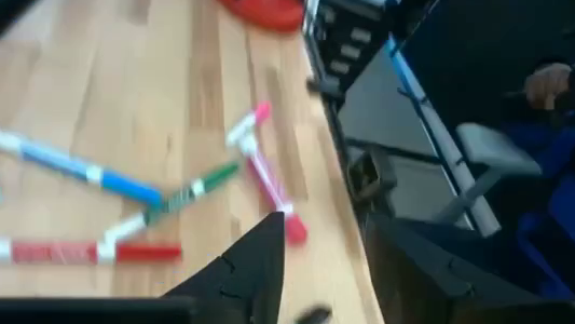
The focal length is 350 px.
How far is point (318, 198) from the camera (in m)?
0.375
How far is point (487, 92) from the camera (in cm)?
209.5
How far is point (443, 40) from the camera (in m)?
2.413
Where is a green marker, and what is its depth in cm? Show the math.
Pixel: (205, 185)
Edges: (105, 241), (237, 167)
Apparent span = sqrt((237 - 105)^2 + (241 - 167)^2) = 151 px
Actual span: about 13.0 cm
Depth = focal length * actual span / apparent span = 350 * 13.0 / 151 = 30.1 cm
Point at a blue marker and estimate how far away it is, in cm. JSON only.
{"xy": [11, 143], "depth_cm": 26.0}
